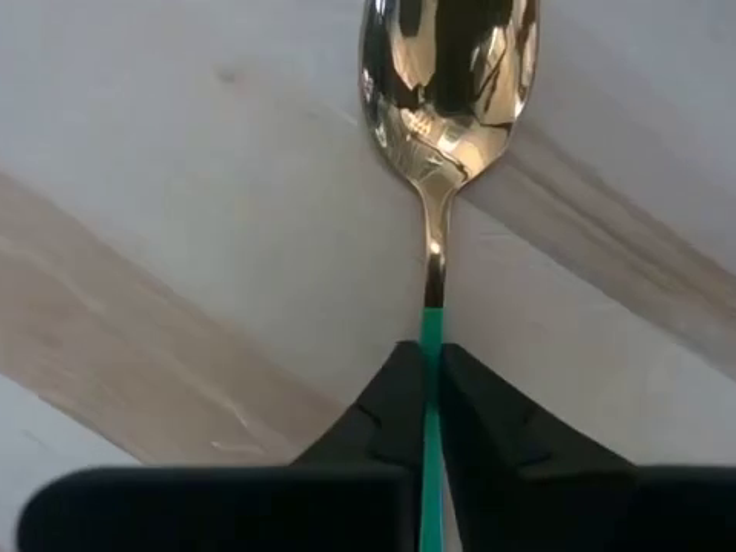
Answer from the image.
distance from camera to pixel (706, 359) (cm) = 10.1
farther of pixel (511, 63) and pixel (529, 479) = pixel (511, 63)
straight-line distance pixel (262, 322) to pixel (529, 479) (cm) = 6.8
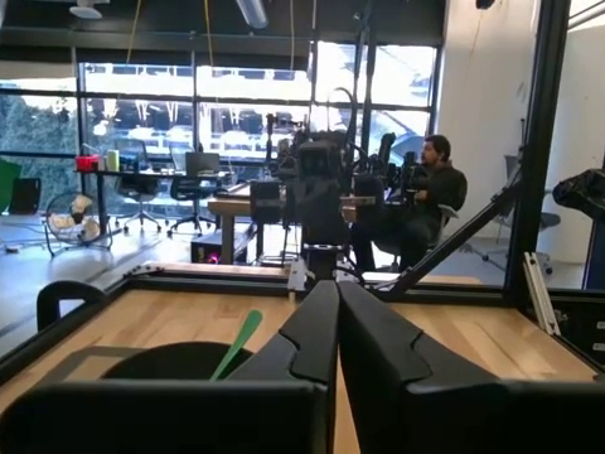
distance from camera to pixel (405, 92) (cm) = 421.2
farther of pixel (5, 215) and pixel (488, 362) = pixel (5, 215)
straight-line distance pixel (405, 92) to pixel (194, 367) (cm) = 426.2
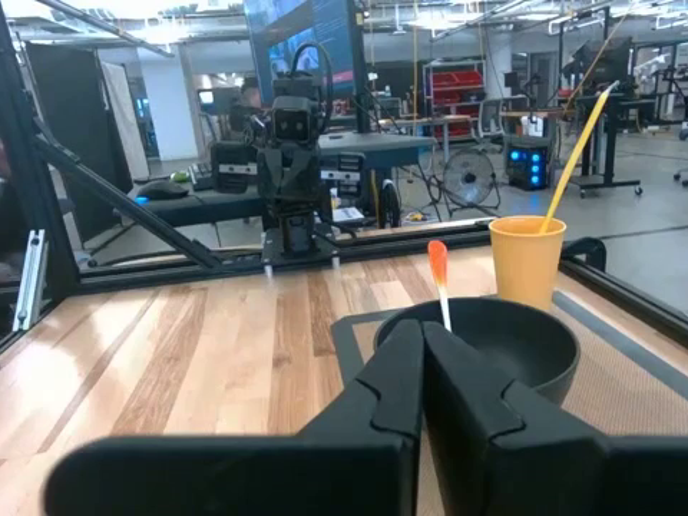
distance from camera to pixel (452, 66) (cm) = 472.2
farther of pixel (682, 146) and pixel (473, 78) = pixel (682, 146)
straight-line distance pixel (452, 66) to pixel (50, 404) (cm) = 495.9
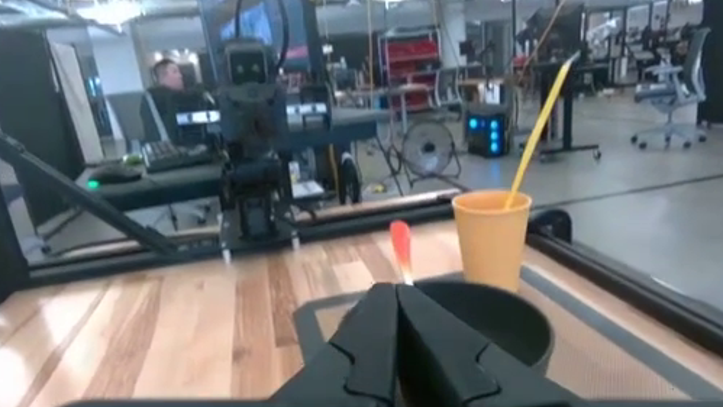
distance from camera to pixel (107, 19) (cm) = 410.5
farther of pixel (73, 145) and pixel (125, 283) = pixel (73, 145)
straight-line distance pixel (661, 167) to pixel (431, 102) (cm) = 226.6
